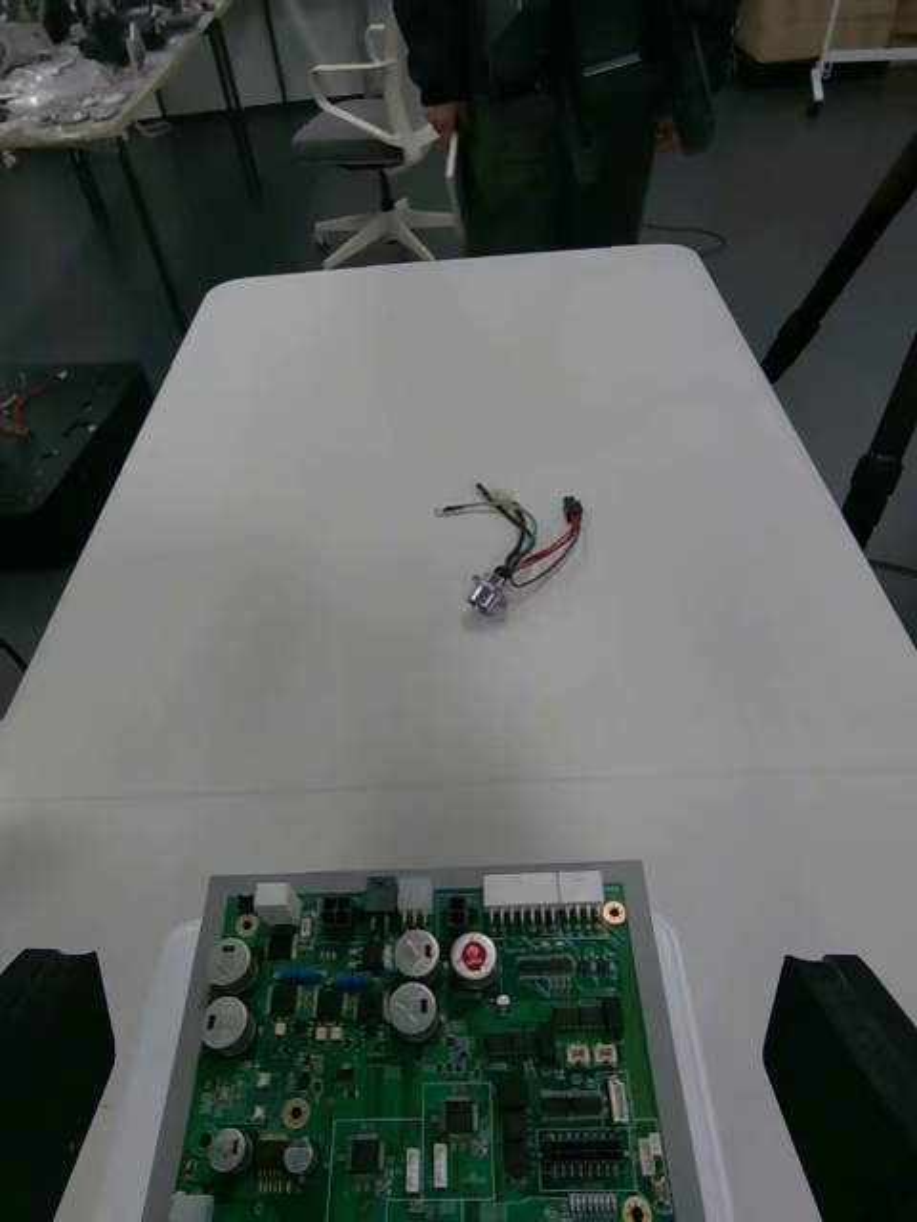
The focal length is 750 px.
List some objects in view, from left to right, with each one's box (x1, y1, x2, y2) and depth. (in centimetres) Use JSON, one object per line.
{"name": "black box", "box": [0, 365, 153, 569], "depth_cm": 177.3}
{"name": "green circuit board", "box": [176, 878, 676, 1222], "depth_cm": 28.4}
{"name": "white office chair", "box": [292, 17, 455, 269], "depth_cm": 237.3}
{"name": "wire harness connector", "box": [437, 483, 585, 615], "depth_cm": 67.5}
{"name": "cardboard box", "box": [736, 10, 894, 63], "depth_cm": 354.7}
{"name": "black tripod", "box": [762, 132, 917, 548], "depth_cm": 94.4}

